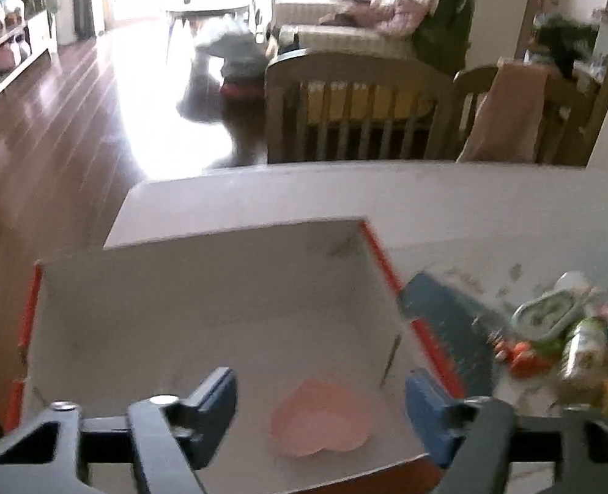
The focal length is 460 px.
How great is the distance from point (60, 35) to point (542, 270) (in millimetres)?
4844

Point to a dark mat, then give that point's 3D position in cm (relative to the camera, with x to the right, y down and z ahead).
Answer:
(449, 319), at (14.9, 7.4, 45.2)

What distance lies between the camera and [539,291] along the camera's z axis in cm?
48.9

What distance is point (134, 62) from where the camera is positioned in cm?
329.8

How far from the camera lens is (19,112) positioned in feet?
8.653

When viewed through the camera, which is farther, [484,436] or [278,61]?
[278,61]

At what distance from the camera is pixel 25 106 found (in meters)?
2.704

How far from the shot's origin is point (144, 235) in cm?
53.2

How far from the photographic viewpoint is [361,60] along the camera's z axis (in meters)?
1.024

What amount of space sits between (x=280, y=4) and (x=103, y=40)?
8.045 ft

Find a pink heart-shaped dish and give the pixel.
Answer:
[321,426]

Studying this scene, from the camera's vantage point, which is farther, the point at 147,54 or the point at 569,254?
the point at 147,54

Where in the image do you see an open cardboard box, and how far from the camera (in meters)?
[180,283], 0.392 meters

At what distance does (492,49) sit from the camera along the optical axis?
2066mm

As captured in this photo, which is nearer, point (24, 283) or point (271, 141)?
point (271, 141)

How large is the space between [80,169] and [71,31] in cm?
289.3

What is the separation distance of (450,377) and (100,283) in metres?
0.289

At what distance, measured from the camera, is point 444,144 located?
3.633ft

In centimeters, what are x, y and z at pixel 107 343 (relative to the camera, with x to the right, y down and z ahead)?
(-18.8, 8.9, 40.3)

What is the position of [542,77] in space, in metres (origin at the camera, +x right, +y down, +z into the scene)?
(0.647, -0.475, 1.082)
